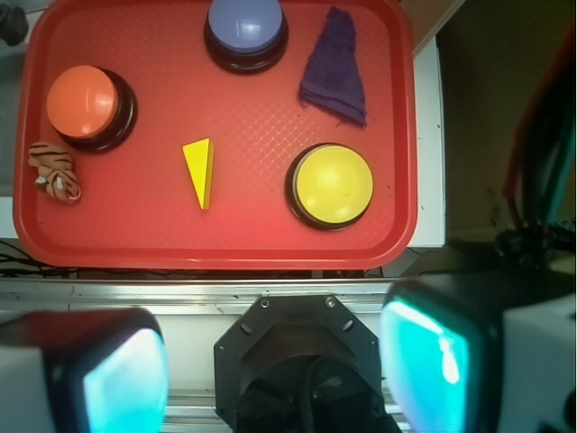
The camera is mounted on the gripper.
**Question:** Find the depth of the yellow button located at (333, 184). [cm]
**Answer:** 26.2 cm

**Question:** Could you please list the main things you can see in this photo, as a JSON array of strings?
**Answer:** ["red tray", "orange button", "lavender-blue button", "yellow button", "yellow wedge-shaped block", "purple cloth", "striped knotted bundle", "black gripper"]

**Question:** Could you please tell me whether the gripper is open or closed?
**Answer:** It is open.

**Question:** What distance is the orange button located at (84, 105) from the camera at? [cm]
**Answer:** 26.2 cm

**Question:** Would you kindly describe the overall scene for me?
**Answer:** A red tray rests on a white surface, seen from above, and holds three round buttons with dark bases, a yellow wedge-shaped block, a folded purple cloth and a small striped bundle. Parts of a black gripper, with bright teal areas on either side, appear along the bottom of the view. Some cables can be seen around the edges.

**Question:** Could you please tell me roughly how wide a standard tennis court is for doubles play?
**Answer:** A doubles tennis court is about 11 metres (36 feet) wide.

